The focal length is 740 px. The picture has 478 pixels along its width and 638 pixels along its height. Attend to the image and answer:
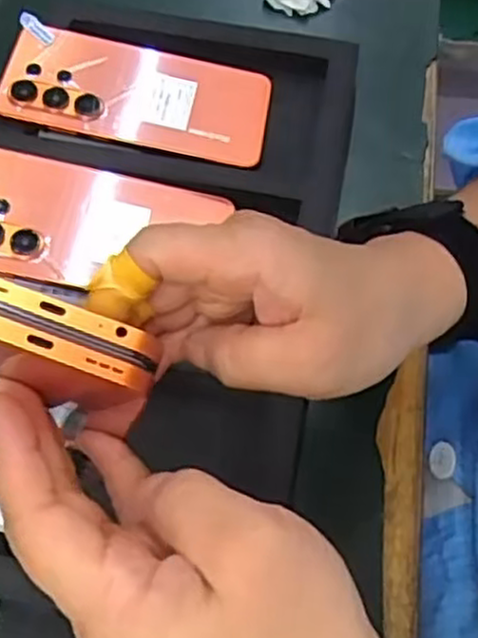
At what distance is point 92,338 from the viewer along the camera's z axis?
24.1 cm

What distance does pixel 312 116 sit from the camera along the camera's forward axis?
0.479 meters

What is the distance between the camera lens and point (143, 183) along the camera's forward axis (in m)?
0.440

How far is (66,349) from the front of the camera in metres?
0.237

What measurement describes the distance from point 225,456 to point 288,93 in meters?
0.243

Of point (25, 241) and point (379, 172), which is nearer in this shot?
point (25, 241)

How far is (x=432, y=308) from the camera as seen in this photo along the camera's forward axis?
0.994ft

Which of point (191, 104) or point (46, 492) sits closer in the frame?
point (46, 492)

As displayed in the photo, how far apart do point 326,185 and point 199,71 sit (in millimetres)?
120

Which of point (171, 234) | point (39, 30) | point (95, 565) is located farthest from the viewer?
point (39, 30)

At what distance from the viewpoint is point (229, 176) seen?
0.447m

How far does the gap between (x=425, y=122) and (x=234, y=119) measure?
139 millimetres

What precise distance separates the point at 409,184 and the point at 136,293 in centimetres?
26.2

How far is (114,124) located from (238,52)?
0.339ft

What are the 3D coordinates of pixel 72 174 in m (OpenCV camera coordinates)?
(-0.100, -0.087, 0.436)

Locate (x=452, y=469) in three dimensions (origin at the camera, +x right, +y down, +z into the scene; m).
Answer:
(0.116, 0.080, 0.414)

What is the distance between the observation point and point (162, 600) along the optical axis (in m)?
0.221

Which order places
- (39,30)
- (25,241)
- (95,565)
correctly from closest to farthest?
(95,565)
(25,241)
(39,30)

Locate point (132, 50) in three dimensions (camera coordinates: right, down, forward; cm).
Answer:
(-7.2, -18.0, 47.7)

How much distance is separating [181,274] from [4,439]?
0.263ft

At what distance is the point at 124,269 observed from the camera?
0.876 feet

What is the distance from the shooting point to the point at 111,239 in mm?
426

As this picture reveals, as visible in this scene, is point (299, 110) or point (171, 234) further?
point (299, 110)
